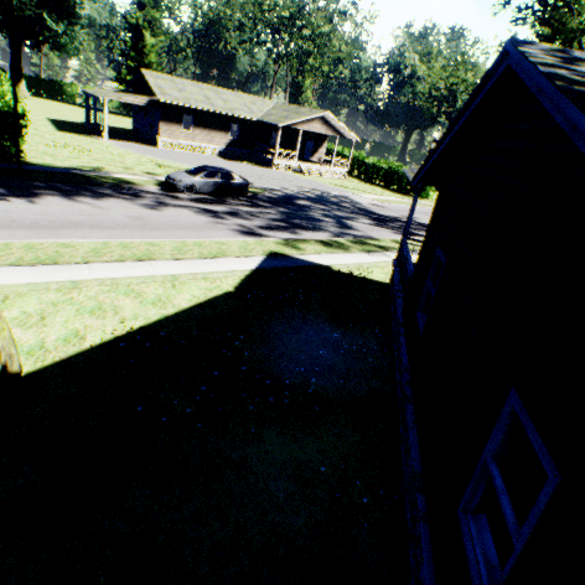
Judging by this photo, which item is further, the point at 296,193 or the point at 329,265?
the point at 296,193

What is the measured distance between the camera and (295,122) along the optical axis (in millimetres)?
38997

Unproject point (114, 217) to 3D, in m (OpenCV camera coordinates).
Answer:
(-7.48, -3.22, 17.23)

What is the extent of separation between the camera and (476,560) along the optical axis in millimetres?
3691

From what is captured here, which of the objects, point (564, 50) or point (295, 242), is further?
point (295, 242)

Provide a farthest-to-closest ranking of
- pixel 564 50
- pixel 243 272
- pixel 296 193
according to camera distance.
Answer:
pixel 296 193
pixel 243 272
pixel 564 50

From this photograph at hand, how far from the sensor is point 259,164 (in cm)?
4280

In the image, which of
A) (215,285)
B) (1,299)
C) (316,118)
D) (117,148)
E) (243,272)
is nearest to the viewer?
(1,299)

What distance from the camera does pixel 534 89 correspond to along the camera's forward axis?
326 centimetres

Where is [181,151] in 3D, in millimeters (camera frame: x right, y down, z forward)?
(-11006, -14123, 39761)

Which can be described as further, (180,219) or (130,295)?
(180,219)

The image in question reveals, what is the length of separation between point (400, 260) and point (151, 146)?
108 feet

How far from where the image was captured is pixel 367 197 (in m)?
35.2

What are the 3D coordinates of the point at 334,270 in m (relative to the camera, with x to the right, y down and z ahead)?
(1.72, -0.92, 16.14)

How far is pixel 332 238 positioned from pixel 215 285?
9.02 metres

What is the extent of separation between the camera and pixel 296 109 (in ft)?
141

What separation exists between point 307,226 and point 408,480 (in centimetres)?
1694

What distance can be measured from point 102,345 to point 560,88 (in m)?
9.24

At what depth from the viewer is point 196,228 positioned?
17.9 m

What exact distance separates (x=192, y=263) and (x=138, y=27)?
6224cm

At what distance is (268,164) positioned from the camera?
4428 centimetres

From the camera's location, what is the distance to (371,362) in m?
10.3

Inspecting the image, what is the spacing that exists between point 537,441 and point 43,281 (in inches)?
461
